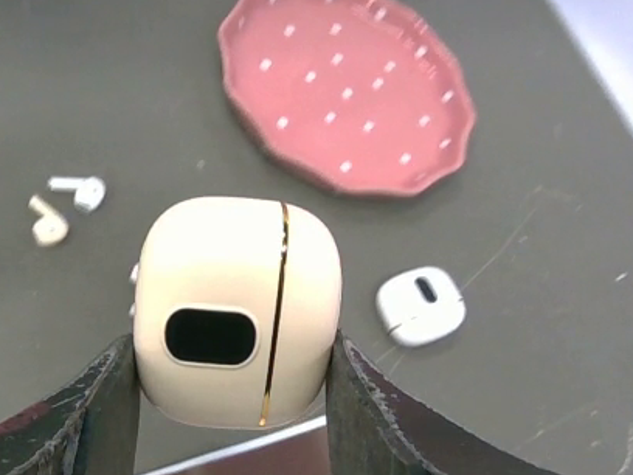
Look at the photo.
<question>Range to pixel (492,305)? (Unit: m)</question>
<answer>approx. 0.427m</answer>
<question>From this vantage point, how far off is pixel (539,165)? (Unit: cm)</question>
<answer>approx. 51.5cm</answer>
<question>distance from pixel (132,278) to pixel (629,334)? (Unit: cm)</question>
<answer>approx. 36.2cm</answer>
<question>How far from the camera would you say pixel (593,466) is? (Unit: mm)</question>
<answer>approx. 399mm</answer>
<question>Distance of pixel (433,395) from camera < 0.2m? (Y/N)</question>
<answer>N</answer>
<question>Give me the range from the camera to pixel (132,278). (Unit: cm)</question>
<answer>approx. 32.7cm</answer>
